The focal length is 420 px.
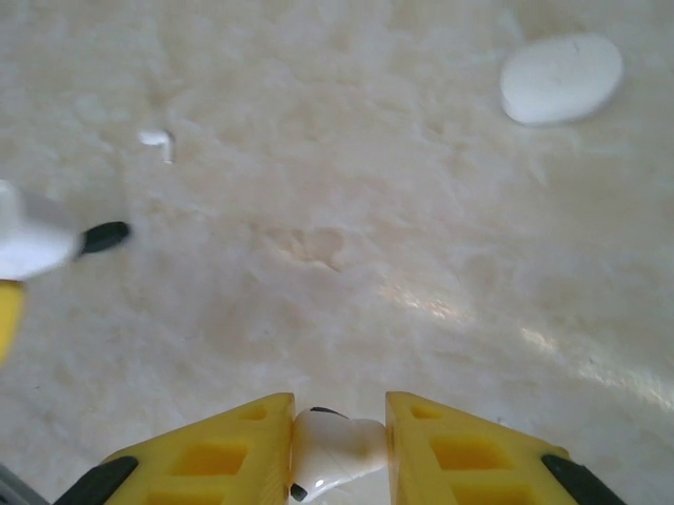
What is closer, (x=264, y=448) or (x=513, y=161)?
(x=264, y=448)

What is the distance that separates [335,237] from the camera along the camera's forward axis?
11.05 inches

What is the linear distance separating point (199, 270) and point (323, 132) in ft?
0.457

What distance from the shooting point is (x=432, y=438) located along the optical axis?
7.0 cm

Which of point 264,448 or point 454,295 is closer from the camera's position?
point 264,448

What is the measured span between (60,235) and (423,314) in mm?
194

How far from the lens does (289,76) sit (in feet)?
1.004

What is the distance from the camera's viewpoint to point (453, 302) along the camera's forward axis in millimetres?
251

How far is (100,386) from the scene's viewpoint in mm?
336

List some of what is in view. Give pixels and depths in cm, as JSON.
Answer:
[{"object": "closed white pill-shaped case", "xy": [560, 77], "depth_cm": 21.9}]

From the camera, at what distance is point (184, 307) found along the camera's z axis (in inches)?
12.46

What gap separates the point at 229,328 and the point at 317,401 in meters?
0.084

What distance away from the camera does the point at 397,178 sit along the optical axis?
0.270 meters

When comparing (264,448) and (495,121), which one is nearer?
(264,448)

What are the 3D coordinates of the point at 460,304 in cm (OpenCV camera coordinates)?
(7.4, 2.9, 24.9)

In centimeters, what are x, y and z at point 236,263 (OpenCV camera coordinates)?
(-7.4, 0.5, 30.5)

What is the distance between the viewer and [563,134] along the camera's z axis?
0.239 m

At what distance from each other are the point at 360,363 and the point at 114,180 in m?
0.263
